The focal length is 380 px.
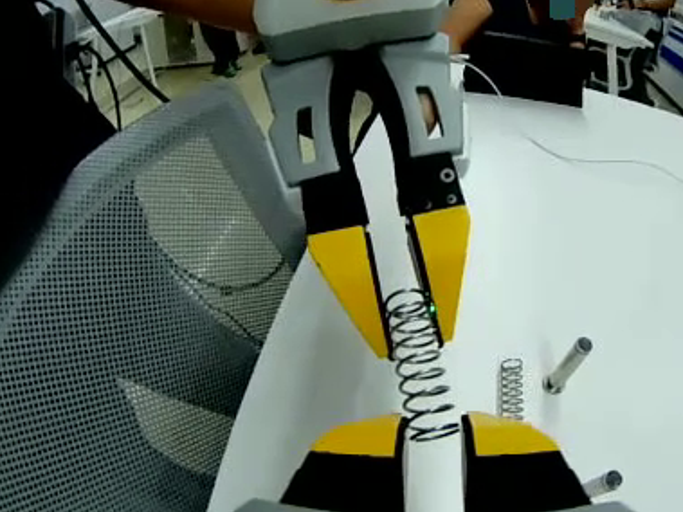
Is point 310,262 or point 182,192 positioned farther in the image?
point 310,262

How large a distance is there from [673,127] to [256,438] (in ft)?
2.830

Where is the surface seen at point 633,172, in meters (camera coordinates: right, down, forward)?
(0.398, -0.117, 0.402)

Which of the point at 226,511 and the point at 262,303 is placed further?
the point at 262,303

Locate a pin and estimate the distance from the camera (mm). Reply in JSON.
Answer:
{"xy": [564, 365], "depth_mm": 202}

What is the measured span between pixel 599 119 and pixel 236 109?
0.591 m

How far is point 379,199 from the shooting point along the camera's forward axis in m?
0.385

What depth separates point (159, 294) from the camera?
26.0 centimetres

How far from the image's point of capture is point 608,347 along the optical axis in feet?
0.783

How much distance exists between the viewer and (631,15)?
1585 mm

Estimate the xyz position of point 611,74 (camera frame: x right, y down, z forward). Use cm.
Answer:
(145.0, -103.0, 153.5)

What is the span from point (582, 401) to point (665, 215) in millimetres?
302

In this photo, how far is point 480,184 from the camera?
39.4 centimetres

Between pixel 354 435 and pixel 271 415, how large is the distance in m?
0.169

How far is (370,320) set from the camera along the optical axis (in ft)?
0.421

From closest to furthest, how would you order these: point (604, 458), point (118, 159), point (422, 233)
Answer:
point (422, 233)
point (604, 458)
point (118, 159)

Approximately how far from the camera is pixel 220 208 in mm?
303

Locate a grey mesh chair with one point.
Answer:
(87,334)

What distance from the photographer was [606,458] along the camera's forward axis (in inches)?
7.10
